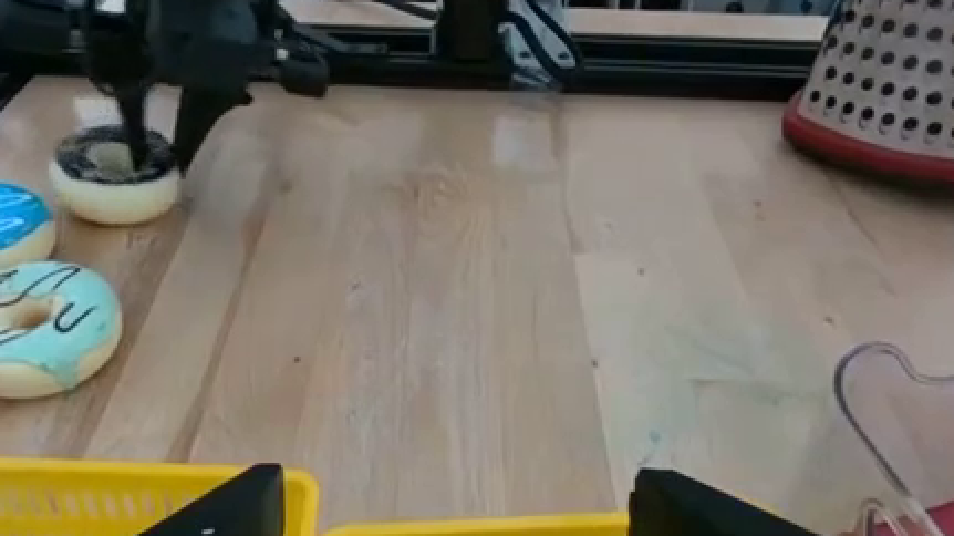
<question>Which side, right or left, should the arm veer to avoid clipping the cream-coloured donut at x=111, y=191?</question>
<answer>right</answer>
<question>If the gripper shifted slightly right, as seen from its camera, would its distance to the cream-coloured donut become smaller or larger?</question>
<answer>larger</answer>
